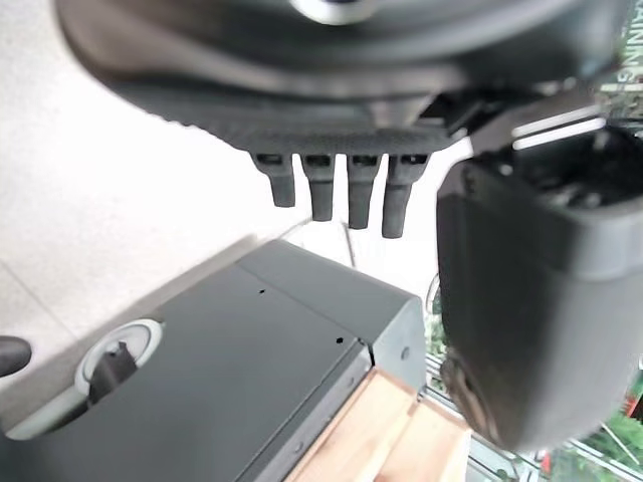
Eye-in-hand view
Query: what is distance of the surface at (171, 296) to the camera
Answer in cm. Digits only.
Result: 57.7
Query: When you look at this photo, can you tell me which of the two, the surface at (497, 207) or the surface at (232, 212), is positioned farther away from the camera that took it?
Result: surface at (232, 212)
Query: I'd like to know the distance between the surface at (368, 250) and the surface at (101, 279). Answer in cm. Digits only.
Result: 70.9
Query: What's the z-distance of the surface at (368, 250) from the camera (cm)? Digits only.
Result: 101.0
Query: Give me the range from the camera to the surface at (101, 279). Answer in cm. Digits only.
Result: 49.1
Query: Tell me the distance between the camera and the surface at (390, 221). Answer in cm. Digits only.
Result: 14.3
